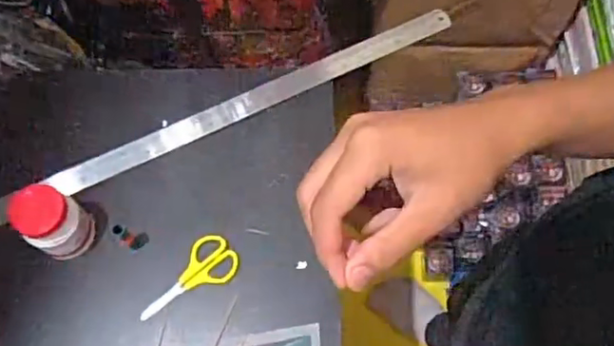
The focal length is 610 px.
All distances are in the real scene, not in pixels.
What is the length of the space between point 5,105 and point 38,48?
0.307ft

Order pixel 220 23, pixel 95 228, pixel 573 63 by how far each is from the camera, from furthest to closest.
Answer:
pixel 573 63
pixel 220 23
pixel 95 228

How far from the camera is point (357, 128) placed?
0.337 metres

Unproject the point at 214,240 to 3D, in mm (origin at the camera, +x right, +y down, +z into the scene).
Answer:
(-100, 73, 654)

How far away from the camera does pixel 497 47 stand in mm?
1193

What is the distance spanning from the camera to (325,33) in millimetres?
1005

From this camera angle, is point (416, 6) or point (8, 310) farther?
point (416, 6)

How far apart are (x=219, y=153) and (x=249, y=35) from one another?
0.337 metres

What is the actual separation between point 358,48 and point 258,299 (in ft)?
1.066

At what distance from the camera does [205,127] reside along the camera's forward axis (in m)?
0.712

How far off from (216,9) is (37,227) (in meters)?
0.446

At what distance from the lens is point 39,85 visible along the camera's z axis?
85.5 cm

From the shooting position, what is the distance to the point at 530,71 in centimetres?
124.4

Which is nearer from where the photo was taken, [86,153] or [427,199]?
[427,199]

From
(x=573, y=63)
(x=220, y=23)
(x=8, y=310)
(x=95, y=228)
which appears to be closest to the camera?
(x=95, y=228)

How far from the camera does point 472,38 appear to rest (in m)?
1.164

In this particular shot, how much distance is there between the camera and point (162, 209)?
26.86 inches

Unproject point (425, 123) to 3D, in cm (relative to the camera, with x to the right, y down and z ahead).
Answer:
(6.7, -2.8, 34.2)

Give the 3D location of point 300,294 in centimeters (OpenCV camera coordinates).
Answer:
(-0.7, 12.8, 64.0)

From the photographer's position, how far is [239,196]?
67.9cm

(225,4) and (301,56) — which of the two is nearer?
(225,4)

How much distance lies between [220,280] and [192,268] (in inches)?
1.26

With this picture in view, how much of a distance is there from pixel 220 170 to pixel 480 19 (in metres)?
0.653
